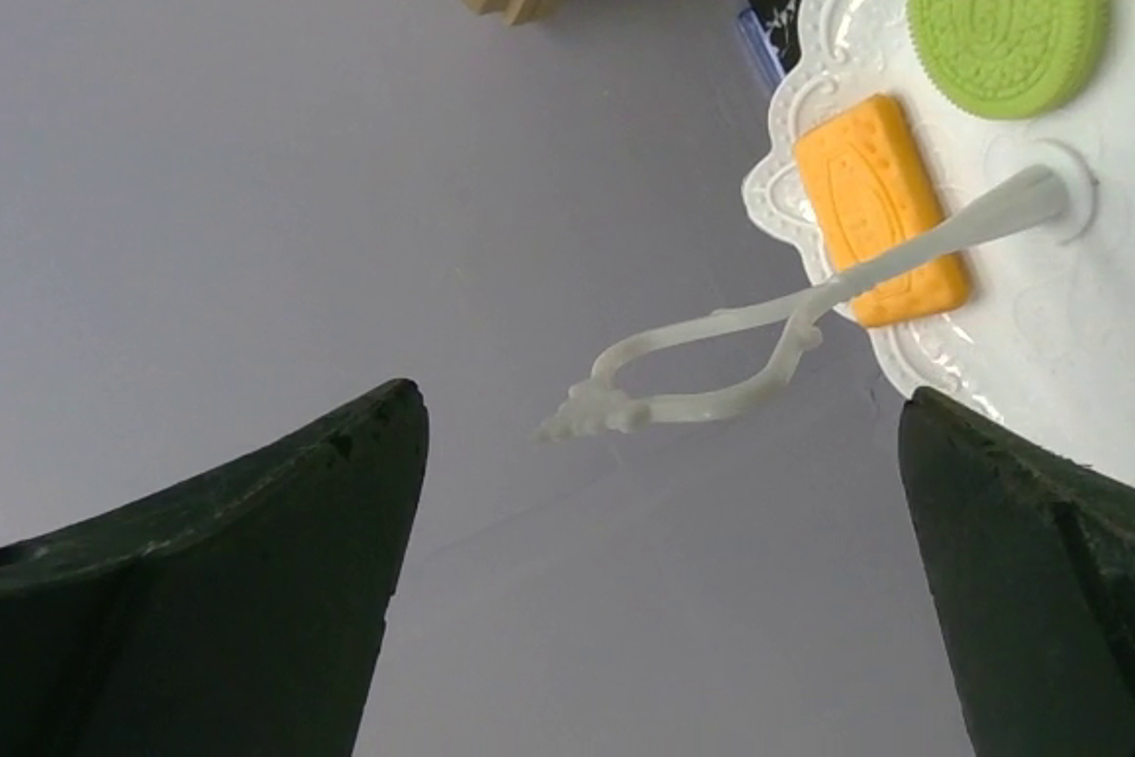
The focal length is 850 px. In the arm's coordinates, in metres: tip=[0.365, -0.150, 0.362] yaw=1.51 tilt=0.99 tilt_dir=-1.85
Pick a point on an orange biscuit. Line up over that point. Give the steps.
Orange biscuit: pixel (871, 193)
Going straight down, the gripper lands at: (961, 249)
Gap right in the picture ≈ -0.036 m
Gap up in the picture ≈ -0.008 m (measured parallel to the ground, though from here the point appears above the landing spot)
Picture right, in the arm's axes = (cos(yaw), sin(yaw)) = (cos(1.51), sin(1.51)) = (0.061, 0.998)
Picture up, in the arm's axes = (-sin(yaw), cos(yaw)) = (-0.998, 0.061)
Move = gap right × picture right + gap up × picture up = -0.036 × (0.061, 0.998) + (-0.008) × (-0.998, 0.061) = (0.006, -0.036) m
Goal = tip + move = (0.365, -0.150) + (0.006, -0.036) = (0.371, -0.186) m
Distance to move = √(0.006² + (-0.036)²) = 0.036 m
Lined up to begin with (within 0.02 m)? 0.036 ≥ 0.02, so no
